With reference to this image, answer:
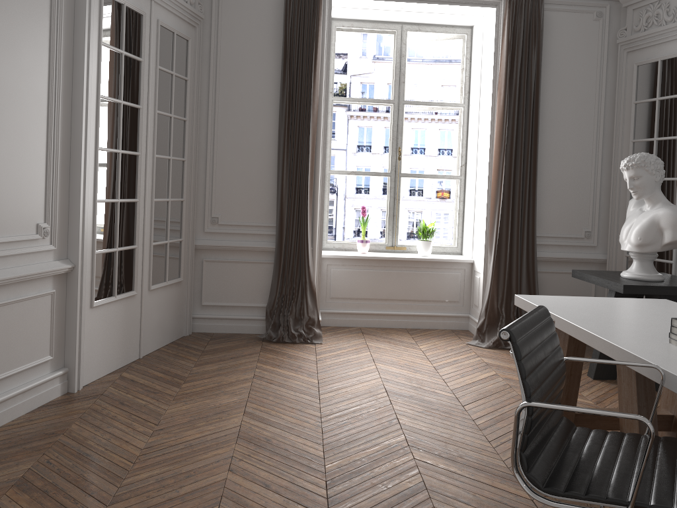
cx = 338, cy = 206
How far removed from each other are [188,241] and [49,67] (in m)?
2.02

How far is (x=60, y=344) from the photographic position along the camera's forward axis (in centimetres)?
354

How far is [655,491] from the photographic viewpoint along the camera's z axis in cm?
154

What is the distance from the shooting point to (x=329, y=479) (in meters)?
2.63

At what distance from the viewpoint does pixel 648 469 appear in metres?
1.67

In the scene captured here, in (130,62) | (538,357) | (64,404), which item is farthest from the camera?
(130,62)

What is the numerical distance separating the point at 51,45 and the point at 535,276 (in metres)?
4.18

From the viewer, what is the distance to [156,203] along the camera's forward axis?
4.46m

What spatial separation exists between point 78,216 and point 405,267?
3.11m

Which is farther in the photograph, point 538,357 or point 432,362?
point 432,362

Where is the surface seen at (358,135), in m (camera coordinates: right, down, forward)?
(0.29, -1.06, 8.78)

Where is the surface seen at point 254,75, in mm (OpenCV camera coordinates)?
(-744, -1154, 5156)

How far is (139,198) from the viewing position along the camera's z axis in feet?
13.8

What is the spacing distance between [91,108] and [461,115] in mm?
3757

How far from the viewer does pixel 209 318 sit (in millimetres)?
5159

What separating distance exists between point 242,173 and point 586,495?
4.06 metres

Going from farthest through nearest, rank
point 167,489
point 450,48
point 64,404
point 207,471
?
point 450,48 > point 64,404 > point 207,471 > point 167,489

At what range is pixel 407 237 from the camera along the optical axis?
8848mm

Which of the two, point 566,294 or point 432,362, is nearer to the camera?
point 432,362

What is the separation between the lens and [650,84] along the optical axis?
4.94 meters

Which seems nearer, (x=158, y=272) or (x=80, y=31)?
(x=80, y=31)

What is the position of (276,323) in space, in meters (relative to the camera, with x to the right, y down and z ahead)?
(-0.53, 1.00, 5.03)

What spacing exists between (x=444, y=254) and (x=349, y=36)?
4204mm
